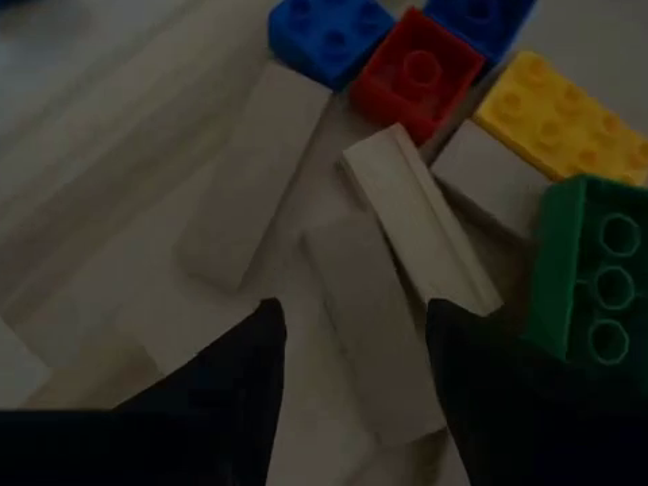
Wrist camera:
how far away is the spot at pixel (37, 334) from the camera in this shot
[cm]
14.5 centimeters
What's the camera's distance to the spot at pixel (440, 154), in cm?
16.1 centimeters
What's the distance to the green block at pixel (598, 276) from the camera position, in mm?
131 millimeters
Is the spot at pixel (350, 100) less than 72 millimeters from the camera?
no
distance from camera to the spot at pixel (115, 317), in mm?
148 millimeters
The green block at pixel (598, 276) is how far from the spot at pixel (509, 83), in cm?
7.3 centimeters
